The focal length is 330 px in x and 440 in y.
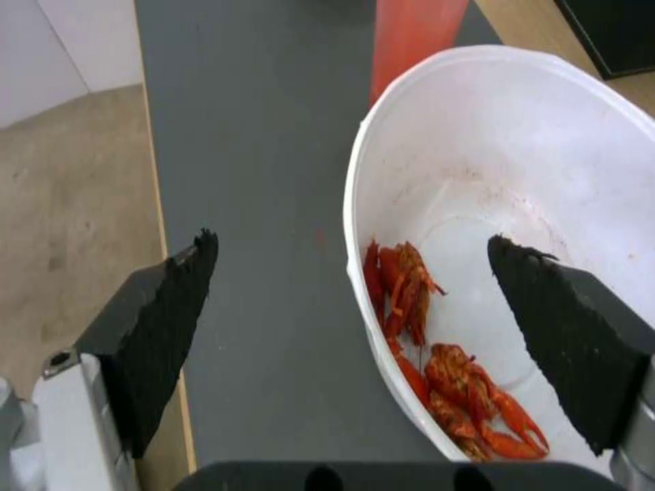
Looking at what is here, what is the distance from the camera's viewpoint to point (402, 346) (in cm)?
25.7

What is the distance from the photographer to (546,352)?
0.317 ft

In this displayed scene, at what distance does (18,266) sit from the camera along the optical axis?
1.041 meters

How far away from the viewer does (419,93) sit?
0.790ft

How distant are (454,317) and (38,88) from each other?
1.581 m

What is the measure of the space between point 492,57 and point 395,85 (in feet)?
0.257

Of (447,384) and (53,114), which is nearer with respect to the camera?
(447,384)

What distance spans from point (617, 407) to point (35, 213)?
148.3 cm

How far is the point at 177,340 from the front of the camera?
0.094m

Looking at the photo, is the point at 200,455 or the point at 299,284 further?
the point at 299,284

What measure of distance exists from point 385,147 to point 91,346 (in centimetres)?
21.1

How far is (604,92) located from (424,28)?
131 millimetres

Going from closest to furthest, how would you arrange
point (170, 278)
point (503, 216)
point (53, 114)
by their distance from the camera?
point (170, 278)
point (503, 216)
point (53, 114)

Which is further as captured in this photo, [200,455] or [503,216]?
[503,216]

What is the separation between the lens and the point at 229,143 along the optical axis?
1.057 ft

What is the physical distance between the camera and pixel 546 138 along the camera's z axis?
0.256m

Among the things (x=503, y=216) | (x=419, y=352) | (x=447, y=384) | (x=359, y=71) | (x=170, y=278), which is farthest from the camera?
(x=359, y=71)

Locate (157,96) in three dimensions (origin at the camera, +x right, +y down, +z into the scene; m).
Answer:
(-0.177, -0.115, 0.341)

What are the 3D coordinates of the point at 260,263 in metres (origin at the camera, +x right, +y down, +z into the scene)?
(-0.057, 0.012, 0.280)

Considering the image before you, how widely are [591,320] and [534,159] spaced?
22.0 cm

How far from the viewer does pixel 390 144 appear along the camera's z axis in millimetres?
251

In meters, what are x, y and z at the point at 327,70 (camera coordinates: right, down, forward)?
(-0.002, -0.141, 0.357)

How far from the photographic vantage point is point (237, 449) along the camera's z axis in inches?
9.10
